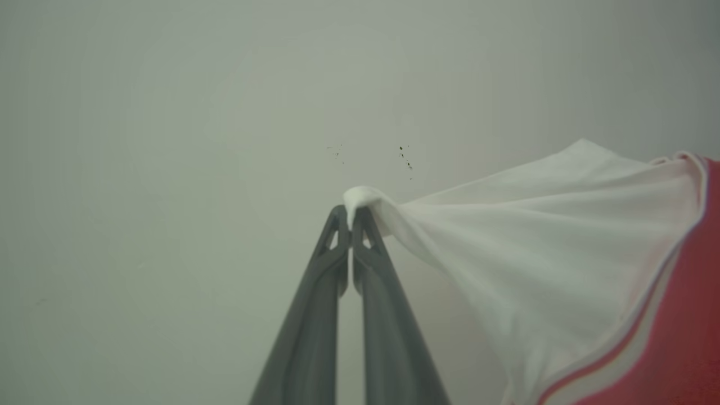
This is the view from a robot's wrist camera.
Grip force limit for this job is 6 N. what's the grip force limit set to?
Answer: The grip force limit is 6 N.
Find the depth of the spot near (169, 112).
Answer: 37.7 cm.
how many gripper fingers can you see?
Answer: Two gripper fingers are visible.
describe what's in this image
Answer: A dark grey two-finger gripper is pinching a piece of white and red fabric against a plain pale background.
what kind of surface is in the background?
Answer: A plain pale grey surface
